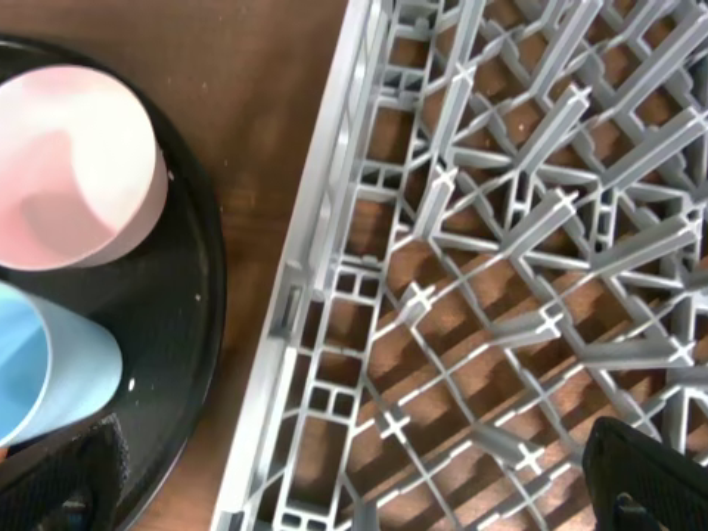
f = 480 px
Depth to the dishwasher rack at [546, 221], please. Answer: 8.8 inches
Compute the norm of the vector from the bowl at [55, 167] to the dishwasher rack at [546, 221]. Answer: 11.8 inches
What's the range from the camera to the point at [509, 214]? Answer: 11.1 inches
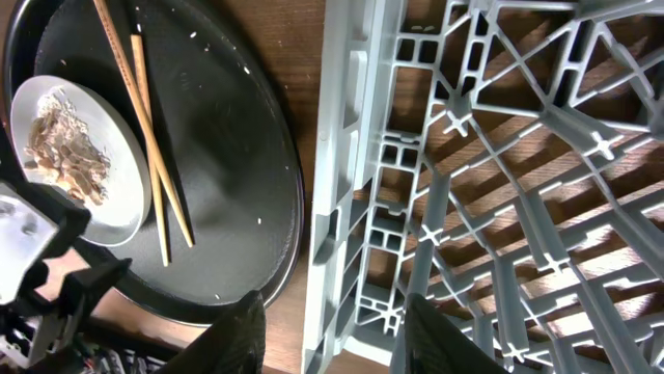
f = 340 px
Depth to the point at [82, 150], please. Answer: 14.4 inches
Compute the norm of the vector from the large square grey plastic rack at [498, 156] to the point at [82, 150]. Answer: 16.0 inches
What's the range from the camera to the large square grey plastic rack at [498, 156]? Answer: 7.9 inches
